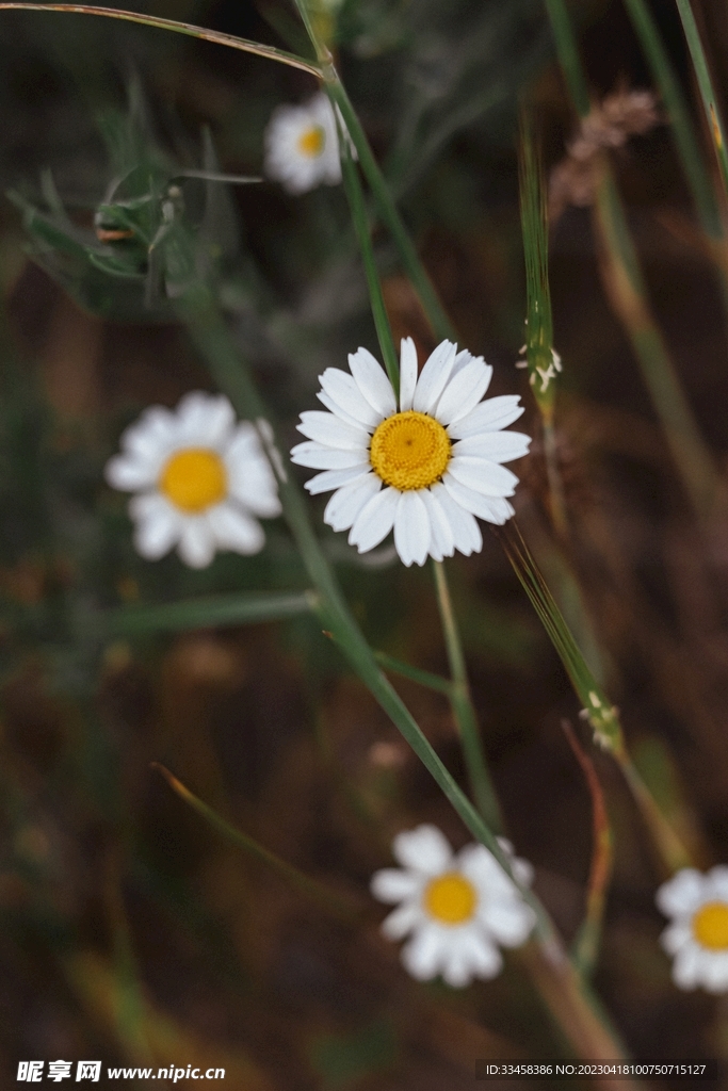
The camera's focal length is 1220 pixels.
How far back from the lens is the white daisy flower at (x=414, y=453)?
1) 0.198 m
2) 0.745 m
3) 0.479 m
4) 0.308 m
Answer: 1) 0.198 m
How far are the curved blade of grass at (x=592, y=696) and the white daisy flower at (x=414, y=453) from each other?
1) 0.030 m
2) 0.053 m
Answer: 2) 0.053 m
Give the depth of the spot at (x=391, y=489) relative to the camera.
1) 0.198 m
2) 0.408 m
Answer: 1) 0.198 m
Is the white petal at (x=324, y=457) at less than 0.3 m from the camera?
1) No
2) Yes
Answer: 2) Yes
